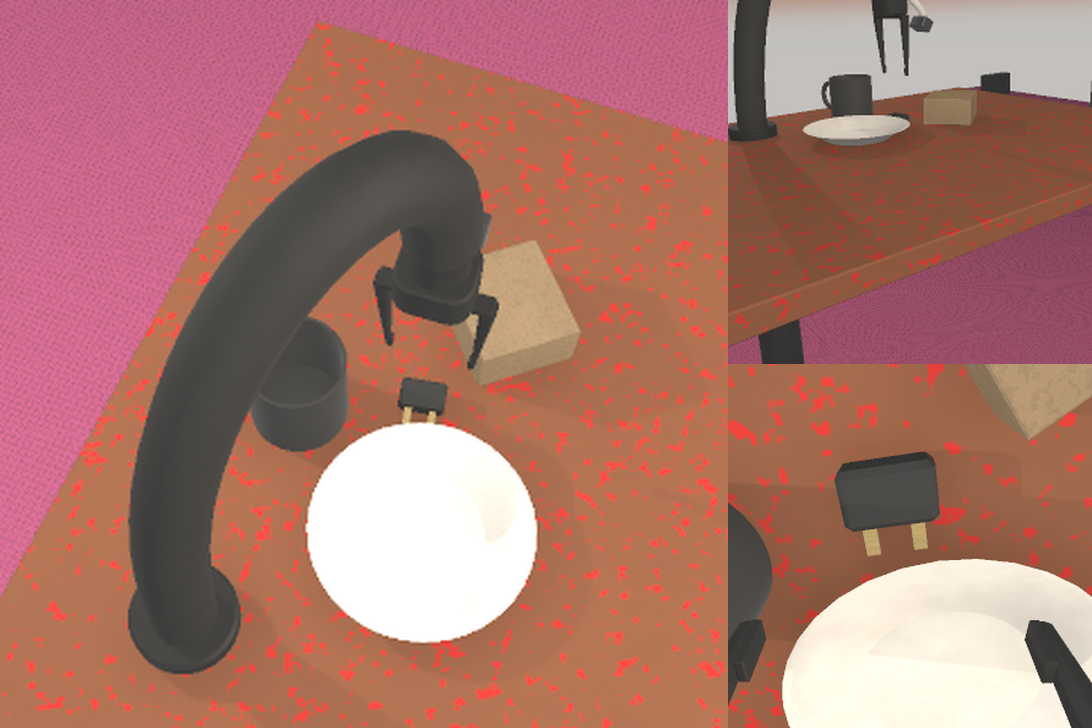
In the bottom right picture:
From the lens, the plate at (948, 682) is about 23.5 cm away.
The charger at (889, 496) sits 16.6 cm from the camera.
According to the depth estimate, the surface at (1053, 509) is 19.2 cm from the camera.
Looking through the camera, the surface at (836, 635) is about 20.2 cm away.
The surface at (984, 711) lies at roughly 24.7 cm from the camera.
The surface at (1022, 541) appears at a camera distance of 19.9 cm.
